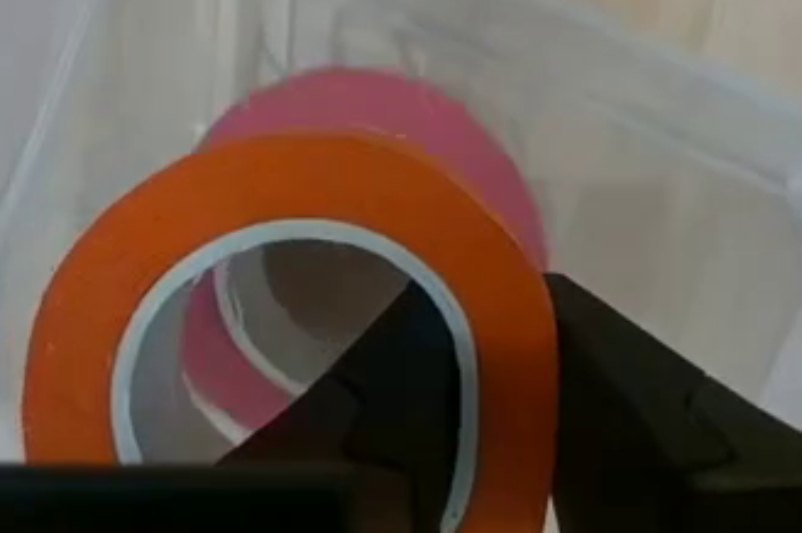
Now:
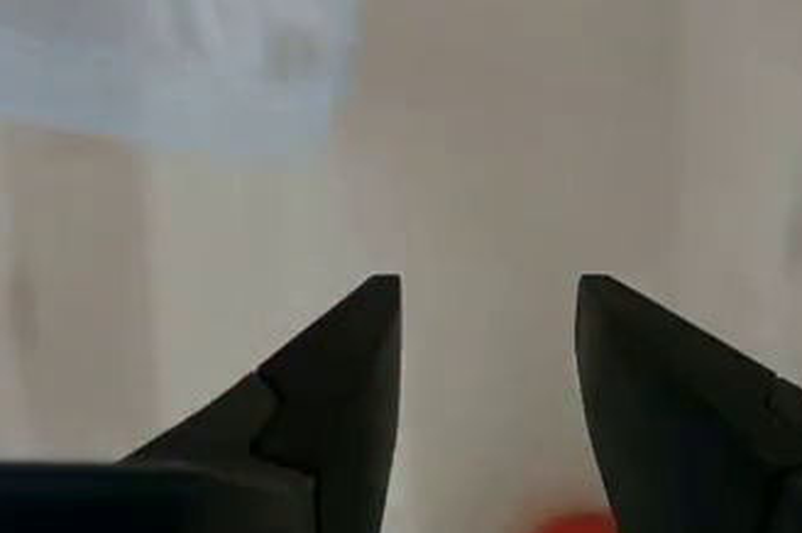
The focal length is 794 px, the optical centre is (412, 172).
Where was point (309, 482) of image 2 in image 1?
on the gripper
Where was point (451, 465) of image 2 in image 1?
out of view
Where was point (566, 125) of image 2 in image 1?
out of view
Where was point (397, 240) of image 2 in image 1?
out of view
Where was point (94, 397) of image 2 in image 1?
out of view
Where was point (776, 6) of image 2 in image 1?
out of view
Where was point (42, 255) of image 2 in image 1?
out of view
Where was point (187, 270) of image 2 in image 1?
out of view
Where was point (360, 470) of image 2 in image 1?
on the gripper
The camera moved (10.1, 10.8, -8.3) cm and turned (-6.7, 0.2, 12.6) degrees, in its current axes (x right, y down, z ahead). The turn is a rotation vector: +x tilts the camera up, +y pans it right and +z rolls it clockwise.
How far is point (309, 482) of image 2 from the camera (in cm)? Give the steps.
Match in image 1: it moves with the camera, so can't triangulate
Depth by eye ≈ 5.6 cm
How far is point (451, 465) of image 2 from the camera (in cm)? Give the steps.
Match in image 1: out of view, so can't triangulate
Depth by eye ≈ 30.5 cm
